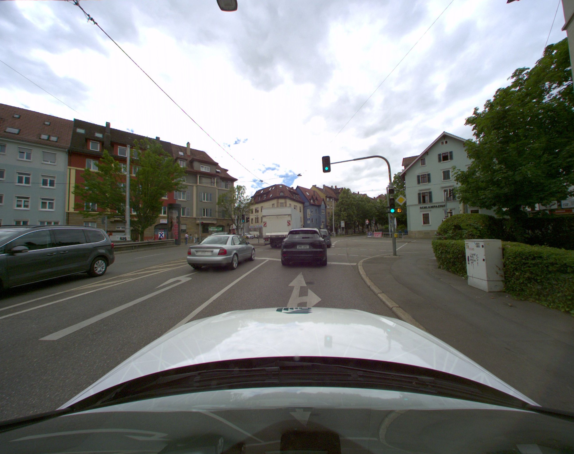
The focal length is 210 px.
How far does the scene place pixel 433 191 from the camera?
3477 centimetres

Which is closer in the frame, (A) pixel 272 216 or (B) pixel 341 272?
(B) pixel 341 272

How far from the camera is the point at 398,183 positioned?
6244 centimetres

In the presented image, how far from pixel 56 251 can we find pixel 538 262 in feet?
35.1

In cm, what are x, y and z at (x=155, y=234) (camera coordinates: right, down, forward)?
(-2479, 160, 3922)

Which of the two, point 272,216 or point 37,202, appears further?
point 37,202

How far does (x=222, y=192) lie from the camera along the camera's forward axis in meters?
47.9

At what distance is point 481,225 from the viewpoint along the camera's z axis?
7.12 m

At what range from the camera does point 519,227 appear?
867 cm

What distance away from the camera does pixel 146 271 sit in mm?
7894

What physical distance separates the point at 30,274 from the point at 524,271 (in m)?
10.7

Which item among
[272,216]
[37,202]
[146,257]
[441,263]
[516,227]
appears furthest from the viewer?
[37,202]

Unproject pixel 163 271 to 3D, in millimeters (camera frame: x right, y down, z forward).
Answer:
(-4568, 1616, 7666)

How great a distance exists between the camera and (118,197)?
20.0 metres

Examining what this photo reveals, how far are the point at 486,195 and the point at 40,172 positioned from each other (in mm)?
48328

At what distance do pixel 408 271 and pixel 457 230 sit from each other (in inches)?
106

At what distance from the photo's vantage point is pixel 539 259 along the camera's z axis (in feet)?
11.4

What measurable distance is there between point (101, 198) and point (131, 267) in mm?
13729

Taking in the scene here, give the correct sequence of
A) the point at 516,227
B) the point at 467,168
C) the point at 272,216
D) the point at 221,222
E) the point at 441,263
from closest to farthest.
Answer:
the point at 441,263 → the point at 516,227 → the point at 467,168 → the point at 272,216 → the point at 221,222

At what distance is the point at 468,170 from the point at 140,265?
48.6 ft

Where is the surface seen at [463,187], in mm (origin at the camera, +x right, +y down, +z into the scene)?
(7506, -1623, 9361)

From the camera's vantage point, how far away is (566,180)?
6855 mm

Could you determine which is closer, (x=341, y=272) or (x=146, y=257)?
(x=341, y=272)
